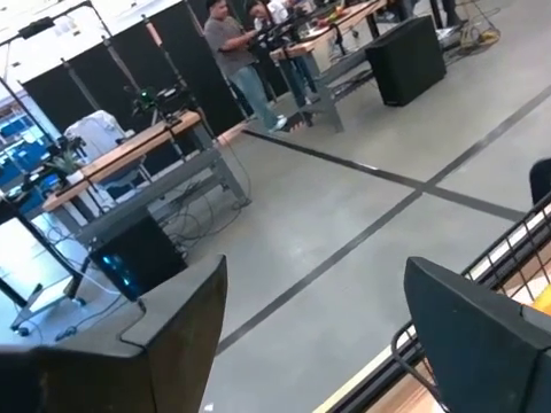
| straight-line distance the surface at x=284, y=281 to the surface at x=458, y=251 | 0.93 m |
| straight-line distance the surface at x=527, y=45 to the surface at x=175, y=254 | 3.43 m |
| straight-line distance the surface at x=362, y=299 to the surface at x=449, y=321 | 1.72 m |
| more remote of the surface at x=527, y=45 and the surface at x=284, y=281 | the surface at x=527, y=45 |
| farther of the surface at x=458, y=251 and the surface at x=326, y=239 | the surface at x=326, y=239 |
| the surface at x=449, y=321 camera range | 0.08 m |
